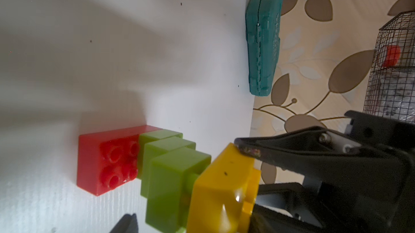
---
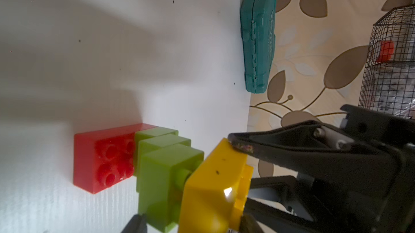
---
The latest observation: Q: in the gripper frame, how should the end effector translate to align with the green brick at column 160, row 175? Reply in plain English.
Shift it 0.016 meters to the left and 0.022 meters up.
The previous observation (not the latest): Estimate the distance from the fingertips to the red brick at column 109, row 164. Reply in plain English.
I estimate 0.062 meters.
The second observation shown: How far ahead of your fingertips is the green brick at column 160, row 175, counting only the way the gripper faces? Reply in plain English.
Around 0.008 meters forward.
